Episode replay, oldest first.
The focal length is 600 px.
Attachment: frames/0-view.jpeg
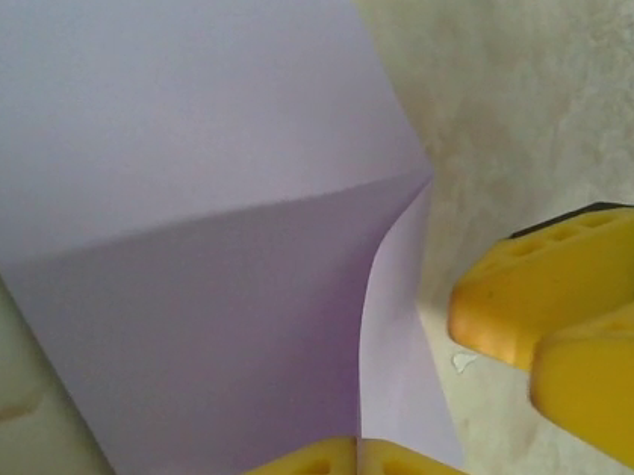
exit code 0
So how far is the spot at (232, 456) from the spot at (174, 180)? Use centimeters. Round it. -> The vector from the spot at (232, 456) to the spot at (174, 180) has a length of 6 centimetres.
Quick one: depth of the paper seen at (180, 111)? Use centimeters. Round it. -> The paper seen at (180, 111) appears at a camera distance of 12 centimetres.
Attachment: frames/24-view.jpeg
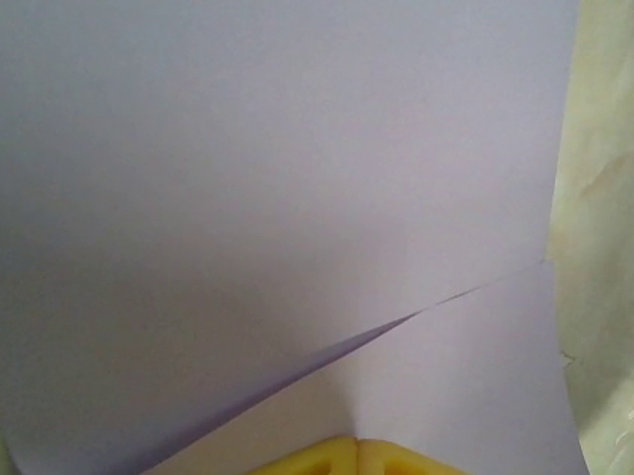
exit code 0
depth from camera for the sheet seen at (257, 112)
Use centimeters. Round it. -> From where the picture was taken, the sheet seen at (257, 112) is about 7 centimetres away.
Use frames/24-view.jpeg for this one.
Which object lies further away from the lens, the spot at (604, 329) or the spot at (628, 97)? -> Comparing the spot at (628, 97) and the spot at (604, 329), the more distant object is the spot at (604, 329).
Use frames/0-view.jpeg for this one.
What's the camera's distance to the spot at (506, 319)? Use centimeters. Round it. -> Along the camera's viewing axis, the spot at (506, 319) is 15 centimetres out.
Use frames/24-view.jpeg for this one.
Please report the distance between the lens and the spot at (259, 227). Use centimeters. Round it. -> The spot at (259, 227) appears at a camera distance of 7 centimetres.
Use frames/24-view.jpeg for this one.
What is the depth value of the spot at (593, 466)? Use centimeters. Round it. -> The camera is separated from the spot at (593, 466) by 19 centimetres.
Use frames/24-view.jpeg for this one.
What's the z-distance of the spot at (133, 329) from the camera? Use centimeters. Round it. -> Seen from the camera, the spot at (133, 329) lies at a depth of 6 centimetres.
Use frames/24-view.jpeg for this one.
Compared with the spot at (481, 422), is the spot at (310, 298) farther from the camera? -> no
